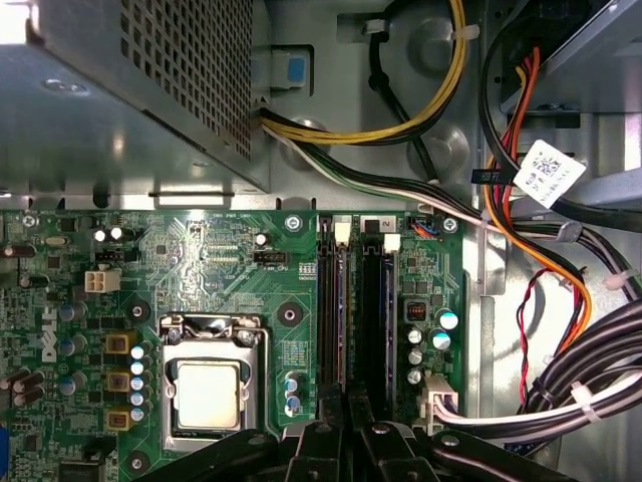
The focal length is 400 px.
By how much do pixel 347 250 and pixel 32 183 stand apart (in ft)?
0.446

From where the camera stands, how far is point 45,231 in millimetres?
196

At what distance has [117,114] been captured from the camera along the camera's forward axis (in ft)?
0.248

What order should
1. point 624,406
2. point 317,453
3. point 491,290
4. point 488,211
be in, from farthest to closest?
point 491,290 > point 488,211 > point 624,406 > point 317,453

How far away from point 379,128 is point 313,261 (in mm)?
73

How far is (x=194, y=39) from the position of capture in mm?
101

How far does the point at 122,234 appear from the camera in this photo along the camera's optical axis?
0.185 metres

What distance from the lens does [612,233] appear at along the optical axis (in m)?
0.196

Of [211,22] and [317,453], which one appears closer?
[317,453]

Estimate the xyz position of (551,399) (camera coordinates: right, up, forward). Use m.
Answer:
(0.074, -0.049, 0.125)

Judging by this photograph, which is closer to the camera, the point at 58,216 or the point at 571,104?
the point at 571,104

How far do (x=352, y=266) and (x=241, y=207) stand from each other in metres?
0.061

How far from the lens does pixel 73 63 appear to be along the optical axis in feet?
0.182

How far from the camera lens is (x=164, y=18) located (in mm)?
83

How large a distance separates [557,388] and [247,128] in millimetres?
141

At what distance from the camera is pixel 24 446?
0.195 meters

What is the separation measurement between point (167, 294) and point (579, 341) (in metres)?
0.170

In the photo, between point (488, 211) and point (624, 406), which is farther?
point (488, 211)

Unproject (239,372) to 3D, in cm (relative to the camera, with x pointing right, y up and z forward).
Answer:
(-3.7, -5.9, 18.4)

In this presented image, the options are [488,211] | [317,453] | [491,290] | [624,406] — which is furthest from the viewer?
[491,290]

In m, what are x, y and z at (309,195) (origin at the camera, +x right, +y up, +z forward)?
(-0.005, 0.024, 0.195)

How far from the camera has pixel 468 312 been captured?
189mm
